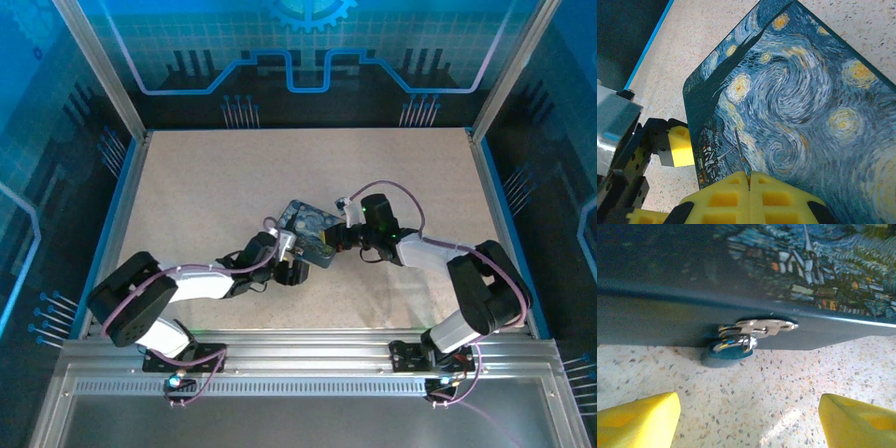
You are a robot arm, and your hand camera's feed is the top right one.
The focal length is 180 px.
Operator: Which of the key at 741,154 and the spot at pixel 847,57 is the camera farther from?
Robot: the key at 741,154
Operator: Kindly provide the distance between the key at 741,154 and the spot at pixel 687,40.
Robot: about 14.1 in
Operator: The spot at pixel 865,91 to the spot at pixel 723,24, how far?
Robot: about 11.8 in
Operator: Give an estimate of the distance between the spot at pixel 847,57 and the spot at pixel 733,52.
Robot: about 3.5 in
